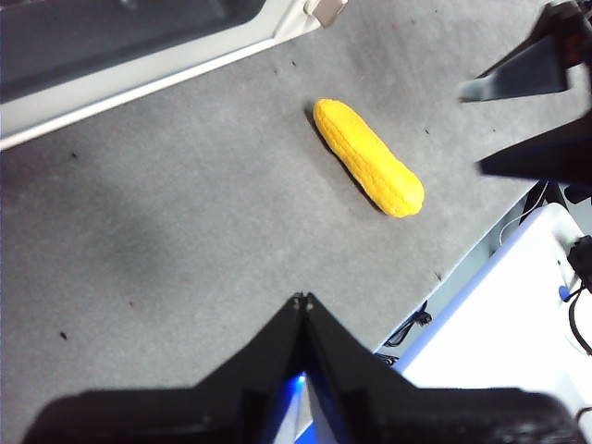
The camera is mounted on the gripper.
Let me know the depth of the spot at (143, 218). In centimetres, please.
Around 30.2 centimetres.

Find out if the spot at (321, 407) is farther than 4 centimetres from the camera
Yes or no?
Yes

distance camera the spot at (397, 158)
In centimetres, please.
Around 43.1 centimetres.

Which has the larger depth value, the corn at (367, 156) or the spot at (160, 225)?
I think the corn at (367, 156).

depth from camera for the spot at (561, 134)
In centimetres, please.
Roughly 20.1 centimetres from the viewpoint.

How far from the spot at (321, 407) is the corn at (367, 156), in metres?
About 0.304 metres.

